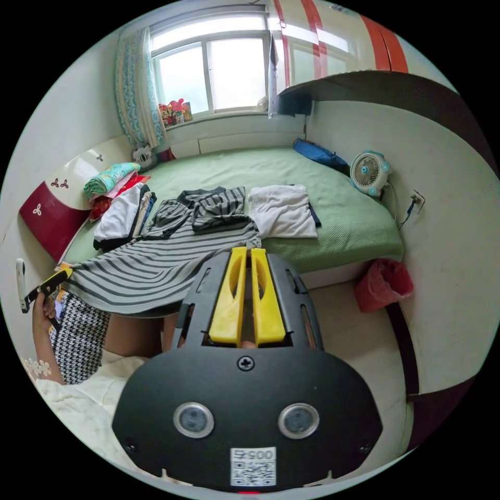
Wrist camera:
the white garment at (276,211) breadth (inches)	10.2
